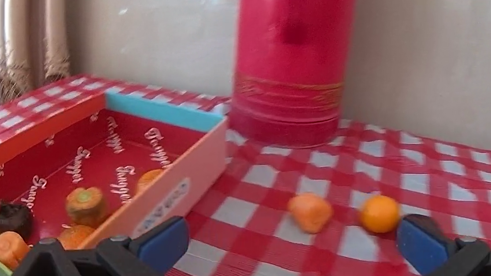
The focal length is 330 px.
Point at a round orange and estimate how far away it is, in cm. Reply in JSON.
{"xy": [380, 213], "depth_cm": 25.3}
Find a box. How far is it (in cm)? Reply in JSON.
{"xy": [103, 142], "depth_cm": 33.9}
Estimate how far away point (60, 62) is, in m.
0.567
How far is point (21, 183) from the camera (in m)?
0.228
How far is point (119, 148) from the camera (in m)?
0.334
